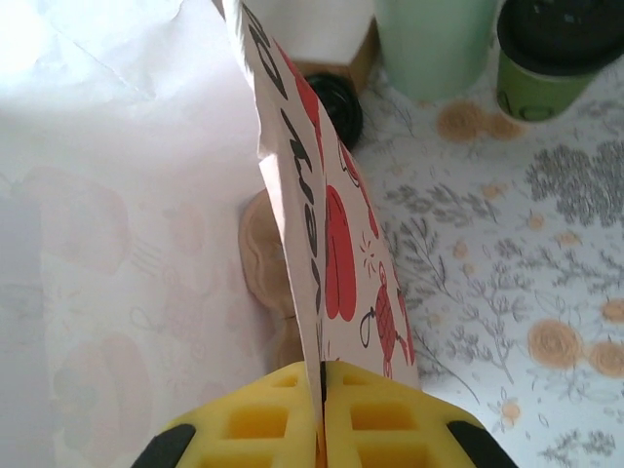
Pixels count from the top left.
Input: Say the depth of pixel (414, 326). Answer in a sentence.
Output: Along the camera's viewing axis, pixel (414, 326) is 35.0 cm out.
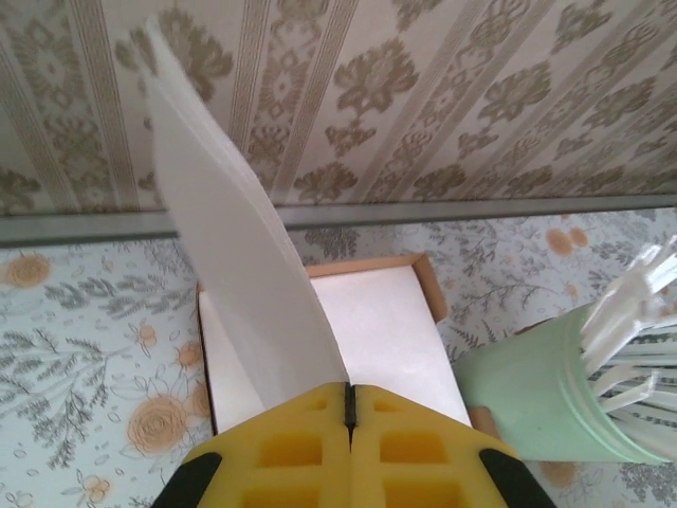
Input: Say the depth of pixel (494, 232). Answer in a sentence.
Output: Along the camera's viewing axis, pixel (494, 232) is 50.7 cm out.
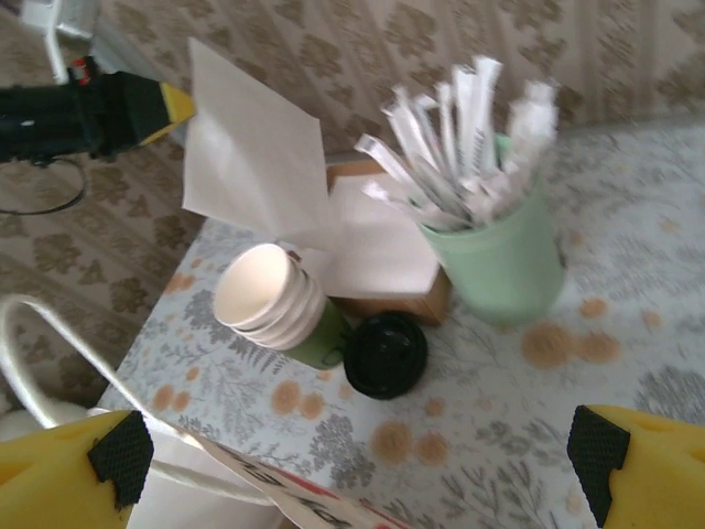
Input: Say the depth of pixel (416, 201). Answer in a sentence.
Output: Along the camera's viewing axis, pixel (416, 201) is 36.3 cm out.
